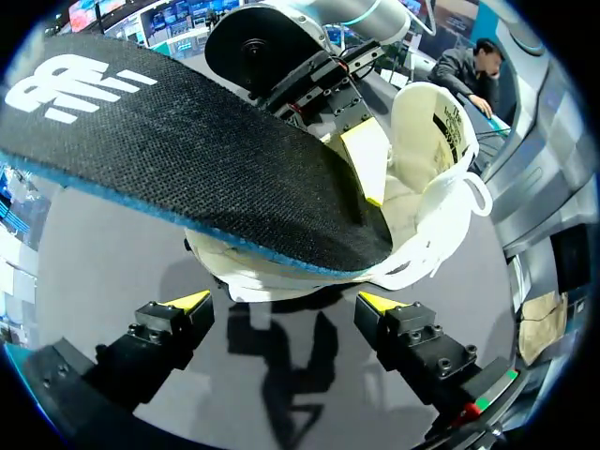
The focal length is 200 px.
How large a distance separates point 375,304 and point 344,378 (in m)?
0.113

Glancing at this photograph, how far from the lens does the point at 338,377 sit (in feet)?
0.462

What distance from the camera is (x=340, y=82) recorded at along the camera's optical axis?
0.097 meters

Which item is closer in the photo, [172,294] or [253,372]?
[253,372]

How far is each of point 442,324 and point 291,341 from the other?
174mm

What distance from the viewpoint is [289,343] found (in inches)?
6.13

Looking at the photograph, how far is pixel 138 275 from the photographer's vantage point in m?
0.172

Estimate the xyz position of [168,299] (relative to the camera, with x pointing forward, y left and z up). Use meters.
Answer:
(0.165, 0.130, -0.077)

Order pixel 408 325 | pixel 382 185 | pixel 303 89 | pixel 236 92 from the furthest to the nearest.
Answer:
1. pixel 236 92
2. pixel 303 89
3. pixel 382 185
4. pixel 408 325

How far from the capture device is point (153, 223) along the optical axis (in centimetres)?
20.0

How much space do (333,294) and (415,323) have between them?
116 millimetres

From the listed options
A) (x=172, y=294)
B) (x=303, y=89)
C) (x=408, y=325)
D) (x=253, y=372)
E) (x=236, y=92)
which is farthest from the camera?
(x=236, y=92)

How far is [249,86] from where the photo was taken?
12.3 centimetres

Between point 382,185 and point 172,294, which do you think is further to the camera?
point 172,294

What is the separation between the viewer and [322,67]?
95 mm

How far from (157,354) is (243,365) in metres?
0.134

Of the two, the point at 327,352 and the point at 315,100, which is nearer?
the point at 315,100

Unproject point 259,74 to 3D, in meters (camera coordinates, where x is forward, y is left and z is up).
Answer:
(0.112, 0.025, 0.108)

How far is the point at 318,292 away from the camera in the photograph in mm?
177

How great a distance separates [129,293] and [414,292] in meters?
0.321

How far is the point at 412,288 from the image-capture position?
0.584 feet

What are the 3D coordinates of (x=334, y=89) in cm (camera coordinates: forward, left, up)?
(10.0, -2.5, 8.3)

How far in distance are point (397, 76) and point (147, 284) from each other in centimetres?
298.6
